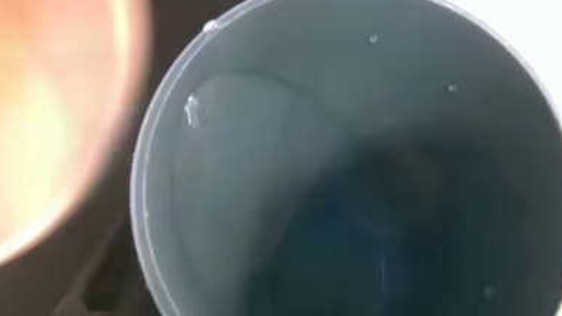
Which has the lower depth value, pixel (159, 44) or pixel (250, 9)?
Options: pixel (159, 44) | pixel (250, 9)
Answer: pixel (250, 9)
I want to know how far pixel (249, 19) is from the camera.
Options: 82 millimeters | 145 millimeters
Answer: 82 millimeters
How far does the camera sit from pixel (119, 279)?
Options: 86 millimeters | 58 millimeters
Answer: 86 millimeters
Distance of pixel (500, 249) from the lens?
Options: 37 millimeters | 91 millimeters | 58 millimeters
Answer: 91 millimeters
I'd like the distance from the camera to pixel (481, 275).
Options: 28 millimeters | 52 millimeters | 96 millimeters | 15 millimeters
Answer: 96 millimeters
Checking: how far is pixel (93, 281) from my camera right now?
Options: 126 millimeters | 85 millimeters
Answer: 85 millimeters
